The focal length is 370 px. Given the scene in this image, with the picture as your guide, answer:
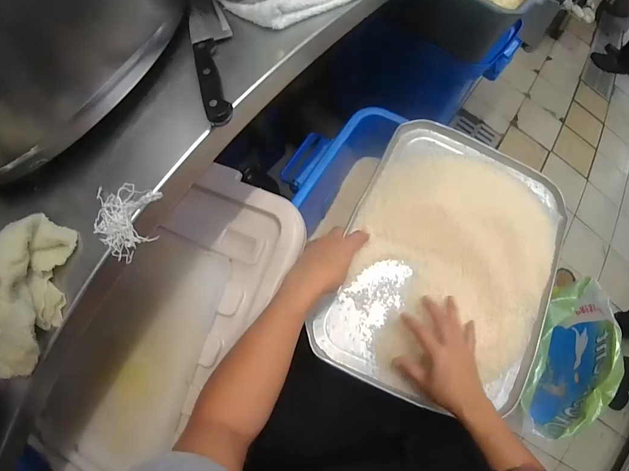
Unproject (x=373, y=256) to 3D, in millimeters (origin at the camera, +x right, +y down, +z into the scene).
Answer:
(91, 32, 566)

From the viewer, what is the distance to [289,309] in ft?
1.352

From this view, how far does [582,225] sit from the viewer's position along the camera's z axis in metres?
1.171

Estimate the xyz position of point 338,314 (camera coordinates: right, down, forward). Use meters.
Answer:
(0.034, 0.116, 0.537)

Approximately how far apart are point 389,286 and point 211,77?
0.390 metres

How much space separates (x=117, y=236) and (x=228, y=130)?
13.9cm

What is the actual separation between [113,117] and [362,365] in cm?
45.1

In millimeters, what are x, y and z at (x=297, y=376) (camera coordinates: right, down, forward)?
(-31, 235, 590)

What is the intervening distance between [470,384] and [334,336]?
0.676 feet

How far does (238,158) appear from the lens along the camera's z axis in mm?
1114

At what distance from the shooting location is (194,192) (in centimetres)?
50.3

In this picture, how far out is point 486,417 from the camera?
0.388 m

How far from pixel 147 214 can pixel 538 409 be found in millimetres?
811

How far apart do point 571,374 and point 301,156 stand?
783mm

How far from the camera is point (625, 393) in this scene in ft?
3.005

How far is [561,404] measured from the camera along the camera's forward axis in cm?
60.9

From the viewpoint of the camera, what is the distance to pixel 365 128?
0.806 meters

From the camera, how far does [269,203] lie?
1.600 feet
